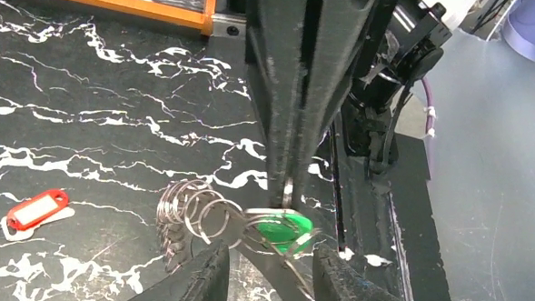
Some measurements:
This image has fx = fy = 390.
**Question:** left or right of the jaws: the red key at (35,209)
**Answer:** left

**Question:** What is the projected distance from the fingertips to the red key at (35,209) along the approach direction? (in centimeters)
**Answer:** 12.0 centimeters

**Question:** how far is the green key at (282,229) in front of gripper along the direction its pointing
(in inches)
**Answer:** 0.4 inches

